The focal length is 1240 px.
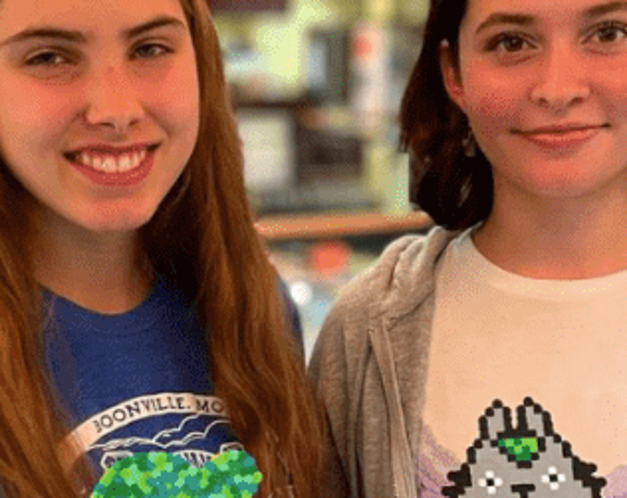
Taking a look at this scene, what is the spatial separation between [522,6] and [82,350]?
561 mm

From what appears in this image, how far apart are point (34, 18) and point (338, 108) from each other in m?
17.9

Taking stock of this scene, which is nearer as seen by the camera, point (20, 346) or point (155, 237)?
point (20, 346)

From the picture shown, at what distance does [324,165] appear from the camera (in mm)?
16286

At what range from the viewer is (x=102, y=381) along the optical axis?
47.2 inches

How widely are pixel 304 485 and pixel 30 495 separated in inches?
12.4

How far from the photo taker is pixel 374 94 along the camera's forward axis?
15915mm

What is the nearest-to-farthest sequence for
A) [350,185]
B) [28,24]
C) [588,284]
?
1. [28,24]
2. [588,284]
3. [350,185]

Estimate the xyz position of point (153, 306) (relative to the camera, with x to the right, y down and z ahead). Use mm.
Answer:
(-167, 60, 1293)

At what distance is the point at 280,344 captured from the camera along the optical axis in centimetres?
133

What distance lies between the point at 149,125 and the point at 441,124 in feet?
1.42

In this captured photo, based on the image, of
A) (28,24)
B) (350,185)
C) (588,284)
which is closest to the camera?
(28,24)

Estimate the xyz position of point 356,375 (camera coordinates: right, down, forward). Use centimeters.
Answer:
(5, 14, 139)

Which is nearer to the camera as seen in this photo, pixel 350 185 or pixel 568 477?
pixel 568 477

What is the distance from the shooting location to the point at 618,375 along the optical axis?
1296 millimetres

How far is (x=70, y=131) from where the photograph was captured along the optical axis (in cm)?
115

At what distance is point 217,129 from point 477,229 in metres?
0.34

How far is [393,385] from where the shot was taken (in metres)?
1.34

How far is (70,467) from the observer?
1145 millimetres

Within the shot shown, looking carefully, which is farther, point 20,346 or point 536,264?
point 536,264

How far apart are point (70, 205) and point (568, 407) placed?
21.6 inches

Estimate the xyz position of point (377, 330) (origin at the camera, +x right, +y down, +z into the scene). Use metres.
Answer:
(0.07, 0.09, 1.38)

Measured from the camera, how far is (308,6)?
2051cm
